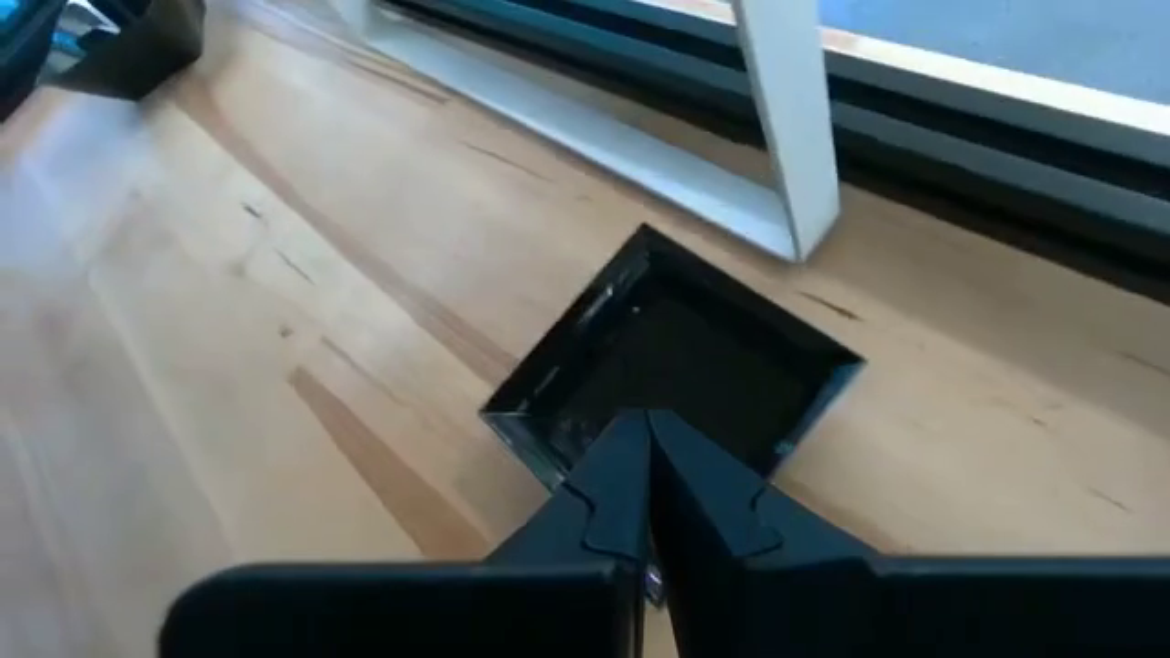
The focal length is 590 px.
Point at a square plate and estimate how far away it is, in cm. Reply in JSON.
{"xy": [680, 373], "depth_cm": 14.5}
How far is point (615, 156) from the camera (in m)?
0.182
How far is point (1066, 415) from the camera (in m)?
0.114
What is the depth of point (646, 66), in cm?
17.9
